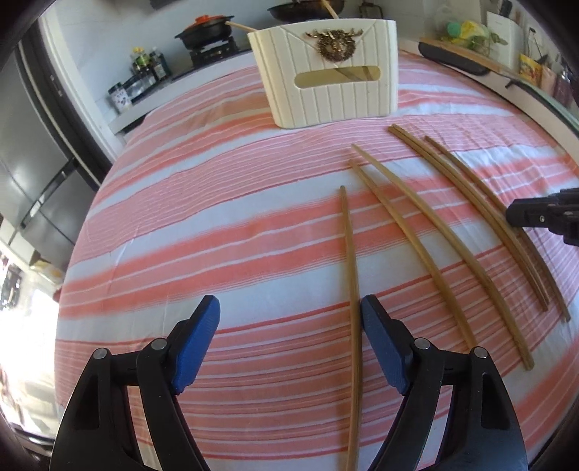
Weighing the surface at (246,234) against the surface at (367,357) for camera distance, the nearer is the surface at (367,357).
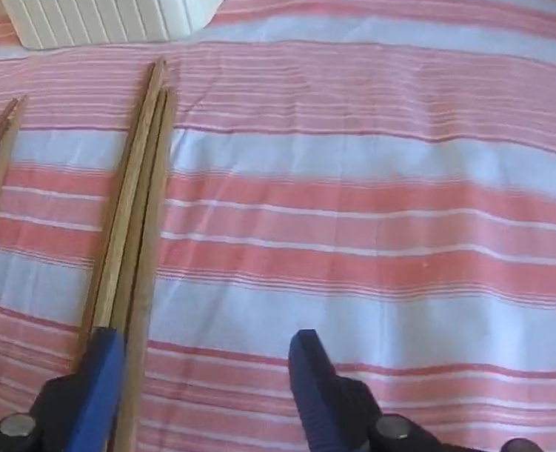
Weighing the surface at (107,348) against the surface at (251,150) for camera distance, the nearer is the surface at (107,348).
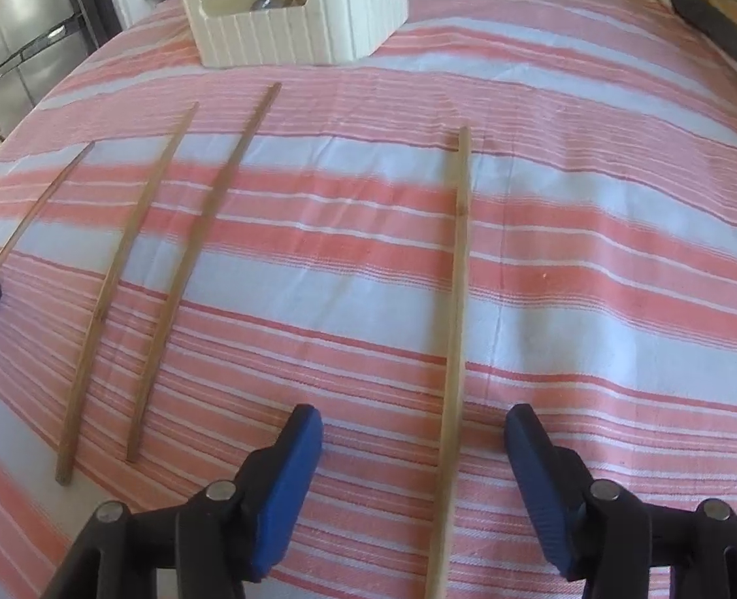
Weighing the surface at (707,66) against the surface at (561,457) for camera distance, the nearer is the surface at (561,457).
